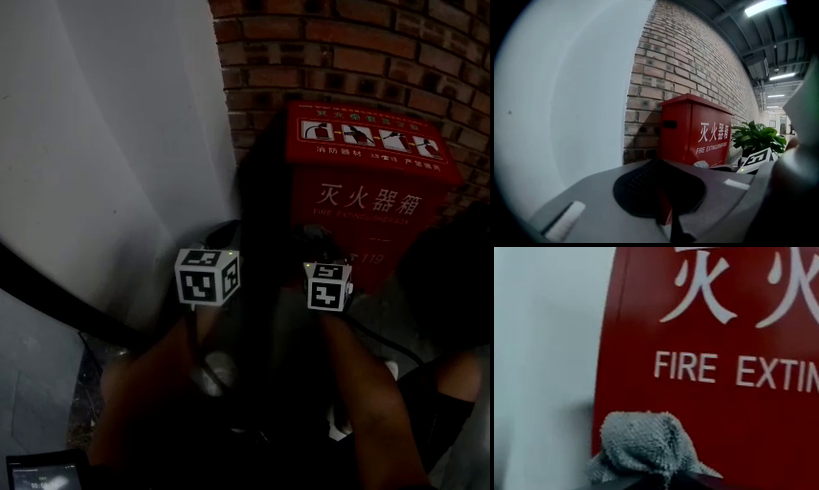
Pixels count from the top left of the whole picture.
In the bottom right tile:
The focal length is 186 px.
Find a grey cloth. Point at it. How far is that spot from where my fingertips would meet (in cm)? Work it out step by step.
Where the fingertips would meet: at (658, 467), depth ≈ 10.7 cm
Grey cloth: at (641, 441), depth ≈ 9.7 cm
Ahead = object depth - fingertip depth = 9.7 - 10.7 = -1.0 cm
Right of the fingertips ≈ -0.8 cm
Down from the fingertips ≈ -2.0 cm
Total distance = sqrt(ahead^2 + right^2 + down^2) = sqrt((-1.0)^2 + (-0.8)^2 + (-2.0)^2) = 2.4 cm
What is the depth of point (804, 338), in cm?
9.2
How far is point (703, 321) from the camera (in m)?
0.112
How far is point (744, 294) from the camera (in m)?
0.103
